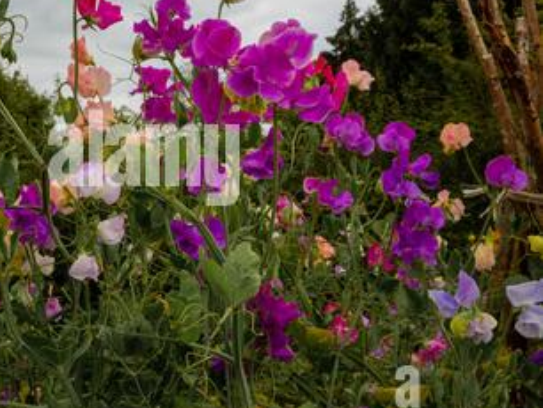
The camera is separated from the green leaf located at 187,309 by 1.193 m.
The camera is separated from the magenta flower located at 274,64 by 1.193 m.
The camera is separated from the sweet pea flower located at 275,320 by 1.227 m.
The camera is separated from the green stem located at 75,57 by 1.299 m.
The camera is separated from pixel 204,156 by 1.228 m.
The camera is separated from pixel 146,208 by 1.247 m.
